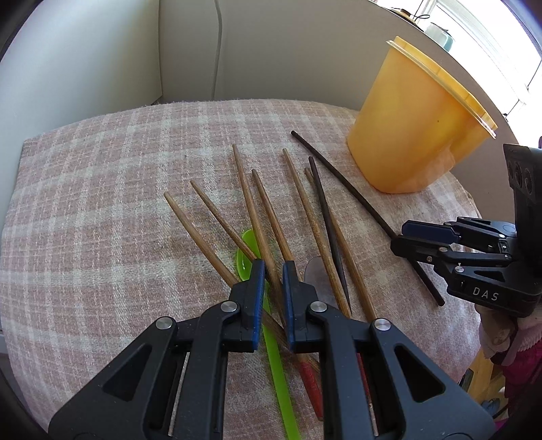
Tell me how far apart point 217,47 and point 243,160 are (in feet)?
0.902

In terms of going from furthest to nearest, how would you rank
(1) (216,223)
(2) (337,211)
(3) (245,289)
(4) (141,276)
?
(2) (337,211), (1) (216,223), (4) (141,276), (3) (245,289)

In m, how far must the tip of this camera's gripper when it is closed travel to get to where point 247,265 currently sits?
0.015

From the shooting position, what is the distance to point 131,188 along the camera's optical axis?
13.6cm

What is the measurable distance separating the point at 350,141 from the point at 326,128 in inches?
1.31

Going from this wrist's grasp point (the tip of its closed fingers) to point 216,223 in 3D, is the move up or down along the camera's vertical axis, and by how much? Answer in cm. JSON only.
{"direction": "up", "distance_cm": 2.8}

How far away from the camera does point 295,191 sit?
17.0 centimetres

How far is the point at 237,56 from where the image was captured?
28.5 cm

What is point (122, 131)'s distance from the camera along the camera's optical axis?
0.156 m

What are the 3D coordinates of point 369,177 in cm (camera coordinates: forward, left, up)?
(19.2, -9.8, 3.7)

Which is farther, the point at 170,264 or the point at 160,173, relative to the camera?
the point at 160,173

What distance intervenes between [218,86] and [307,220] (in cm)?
34.5

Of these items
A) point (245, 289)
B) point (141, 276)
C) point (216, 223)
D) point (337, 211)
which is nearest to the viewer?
point (245, 289)

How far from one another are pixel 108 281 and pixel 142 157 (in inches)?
4.11

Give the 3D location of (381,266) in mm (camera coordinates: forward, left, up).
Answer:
(155, -92, -44)

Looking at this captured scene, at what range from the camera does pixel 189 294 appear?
0.116 m

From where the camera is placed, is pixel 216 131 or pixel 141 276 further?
pixel 216 131

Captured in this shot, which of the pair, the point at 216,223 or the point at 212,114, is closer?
the point at 216,223

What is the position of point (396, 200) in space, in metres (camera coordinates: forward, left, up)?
(0.195, -0.133, 0.015)

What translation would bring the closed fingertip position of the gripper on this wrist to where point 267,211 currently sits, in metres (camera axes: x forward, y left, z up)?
(0.018, 0.002, 0.037)

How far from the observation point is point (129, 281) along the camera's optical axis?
4.23 inches

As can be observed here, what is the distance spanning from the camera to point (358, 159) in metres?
0.196

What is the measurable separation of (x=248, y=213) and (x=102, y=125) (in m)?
0.189

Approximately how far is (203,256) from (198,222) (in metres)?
0.024

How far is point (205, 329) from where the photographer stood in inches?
2.44

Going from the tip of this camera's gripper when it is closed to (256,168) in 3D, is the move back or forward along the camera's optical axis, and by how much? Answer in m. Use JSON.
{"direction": "forward", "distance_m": 0.040}

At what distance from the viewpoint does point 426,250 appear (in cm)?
13.1
